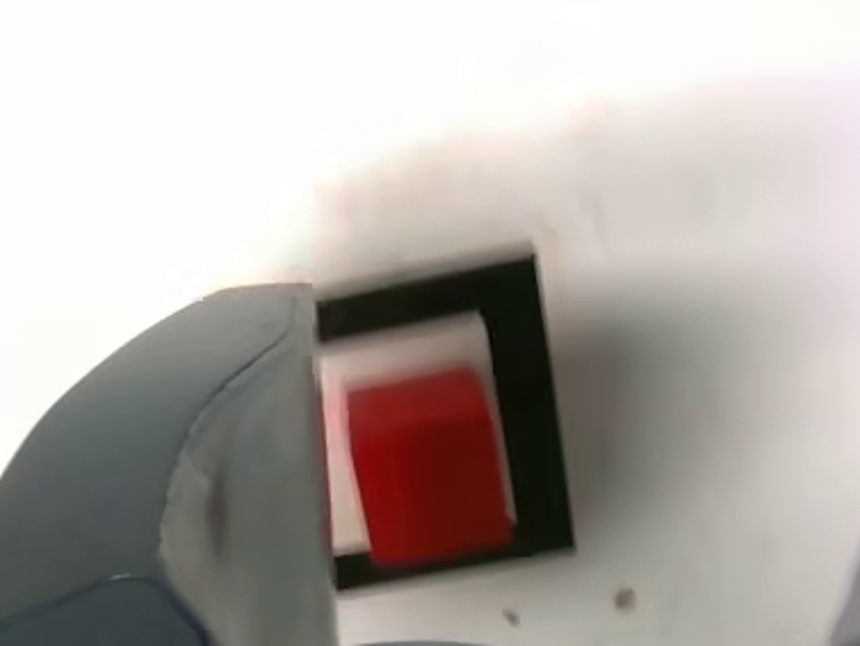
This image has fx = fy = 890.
The span of the red cube from edge to edge is 4.0 centimeters.
The camera depth at the red cube is 25.1 centimeters.
